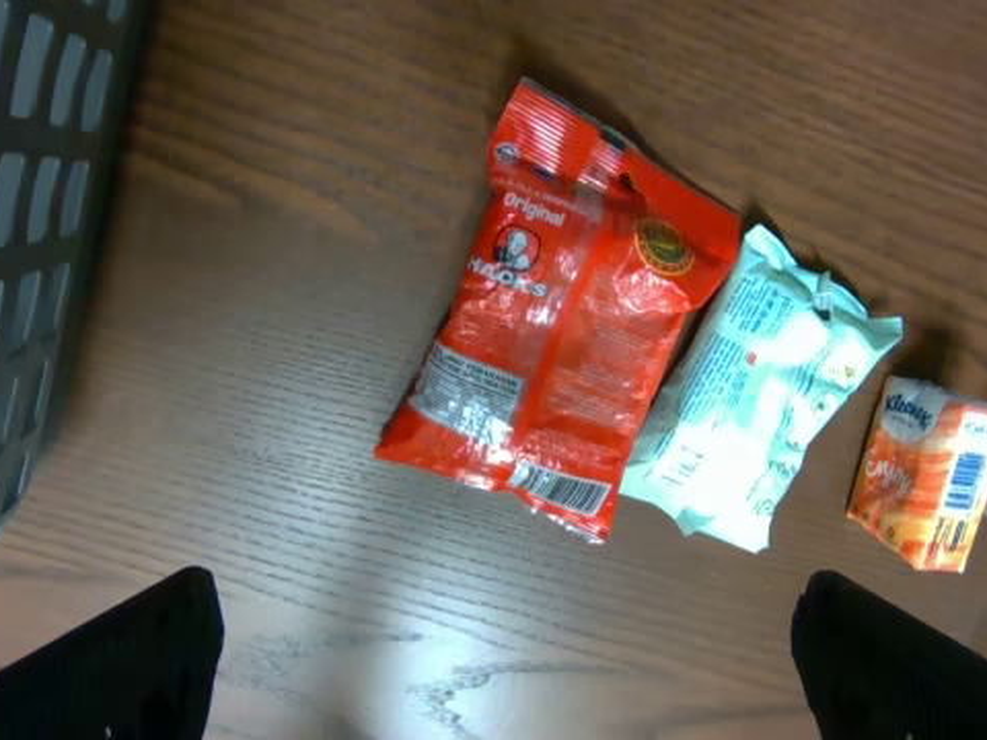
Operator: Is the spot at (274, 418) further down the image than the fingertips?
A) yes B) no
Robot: B)
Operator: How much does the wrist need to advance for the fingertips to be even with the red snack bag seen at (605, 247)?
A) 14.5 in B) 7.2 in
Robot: B)
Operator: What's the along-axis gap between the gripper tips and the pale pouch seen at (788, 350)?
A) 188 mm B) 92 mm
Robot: A)
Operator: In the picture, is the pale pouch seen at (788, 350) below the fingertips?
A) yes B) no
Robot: B)
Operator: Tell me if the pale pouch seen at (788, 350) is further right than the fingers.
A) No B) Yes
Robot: B)
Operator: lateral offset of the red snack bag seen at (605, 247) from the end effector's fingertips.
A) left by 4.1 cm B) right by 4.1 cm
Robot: B)
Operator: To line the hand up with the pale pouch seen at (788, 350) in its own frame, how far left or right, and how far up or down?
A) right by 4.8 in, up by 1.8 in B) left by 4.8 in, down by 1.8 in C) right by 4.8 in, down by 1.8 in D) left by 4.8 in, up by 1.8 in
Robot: C)
